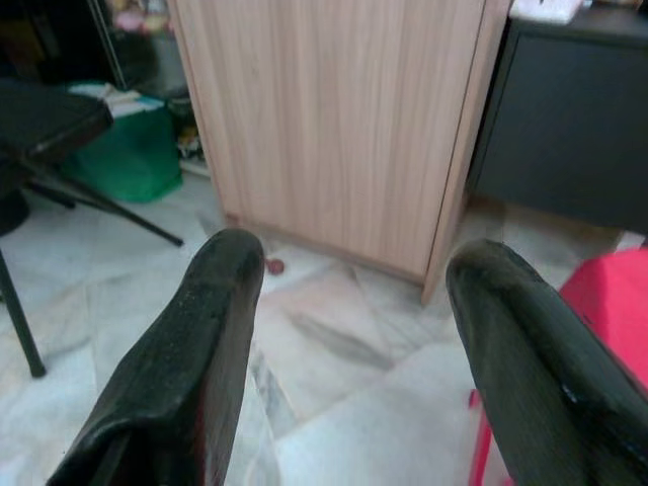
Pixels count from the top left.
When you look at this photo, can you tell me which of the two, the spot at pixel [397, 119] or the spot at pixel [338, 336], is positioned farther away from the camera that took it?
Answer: The spot at pixel [338, 336].
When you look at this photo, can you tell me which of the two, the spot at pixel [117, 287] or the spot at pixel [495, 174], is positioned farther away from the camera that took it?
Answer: The spot at pixel [117, 287].
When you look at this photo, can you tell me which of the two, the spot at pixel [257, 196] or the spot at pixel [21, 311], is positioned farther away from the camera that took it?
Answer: The spot at pixel [257, 196].
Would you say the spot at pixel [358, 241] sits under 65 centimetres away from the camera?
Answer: No.
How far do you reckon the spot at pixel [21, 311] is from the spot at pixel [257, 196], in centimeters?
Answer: 53 centimetres.
